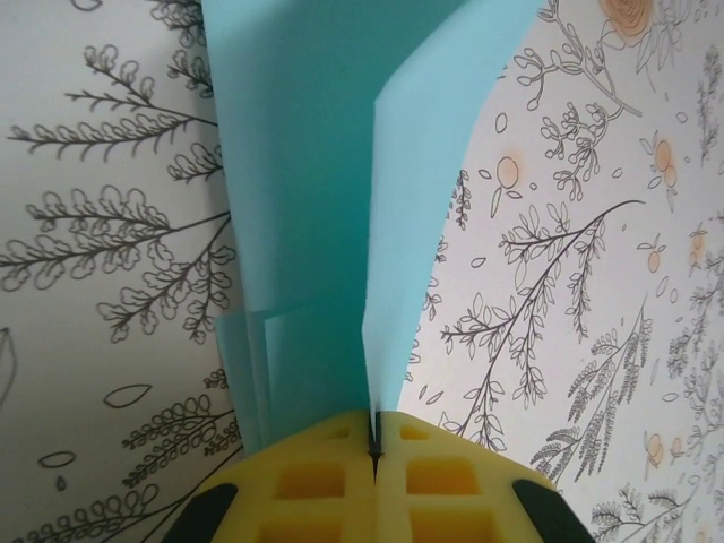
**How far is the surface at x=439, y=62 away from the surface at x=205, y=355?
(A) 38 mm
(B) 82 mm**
(B)

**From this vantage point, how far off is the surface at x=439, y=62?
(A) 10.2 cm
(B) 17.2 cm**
(A)

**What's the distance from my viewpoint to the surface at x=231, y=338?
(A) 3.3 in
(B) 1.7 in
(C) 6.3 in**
(A)

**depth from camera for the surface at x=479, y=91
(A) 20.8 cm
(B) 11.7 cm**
(B)

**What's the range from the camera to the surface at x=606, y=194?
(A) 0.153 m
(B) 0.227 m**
(A)

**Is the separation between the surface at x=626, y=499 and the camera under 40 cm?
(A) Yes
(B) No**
(A)

